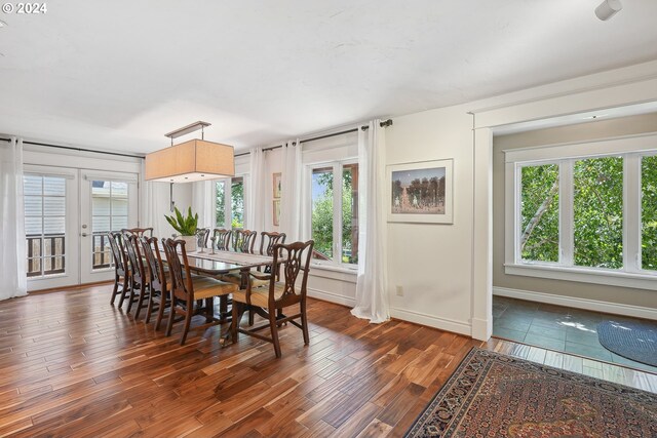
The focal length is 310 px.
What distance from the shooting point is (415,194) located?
11.9 feet

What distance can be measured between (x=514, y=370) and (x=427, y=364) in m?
0.67

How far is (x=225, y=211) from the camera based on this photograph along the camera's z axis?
6.13 metres

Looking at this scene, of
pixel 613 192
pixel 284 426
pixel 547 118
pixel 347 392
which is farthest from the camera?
pixel 613 192

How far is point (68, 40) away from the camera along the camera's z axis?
83.0 inches

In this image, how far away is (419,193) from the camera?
3.60 meters

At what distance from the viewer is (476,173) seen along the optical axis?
321 centimetres

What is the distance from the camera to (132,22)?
1.90m

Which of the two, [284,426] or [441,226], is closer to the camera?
[284,426]

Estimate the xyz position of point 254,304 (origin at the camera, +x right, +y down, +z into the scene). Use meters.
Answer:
(-0.69, 0.79, 2.92)

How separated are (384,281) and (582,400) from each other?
2.00m

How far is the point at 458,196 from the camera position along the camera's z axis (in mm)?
3336

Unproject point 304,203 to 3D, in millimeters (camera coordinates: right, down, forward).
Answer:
(-369, -235, 4801)

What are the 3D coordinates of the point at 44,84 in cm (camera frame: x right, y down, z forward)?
(-255, -121, 282)

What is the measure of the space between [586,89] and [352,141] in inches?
95.9

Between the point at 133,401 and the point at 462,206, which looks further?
the point at 462,206

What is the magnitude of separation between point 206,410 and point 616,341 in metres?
3.75

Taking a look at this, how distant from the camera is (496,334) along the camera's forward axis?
3.28m

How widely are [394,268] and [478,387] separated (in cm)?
166

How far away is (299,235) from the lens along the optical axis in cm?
471

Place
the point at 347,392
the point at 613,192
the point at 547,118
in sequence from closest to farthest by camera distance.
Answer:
1. the point at 347,392
2. the point at 547,118
3. the point at 613,192

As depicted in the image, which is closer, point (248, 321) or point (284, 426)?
point (284, 426)

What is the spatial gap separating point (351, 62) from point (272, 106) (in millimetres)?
1268
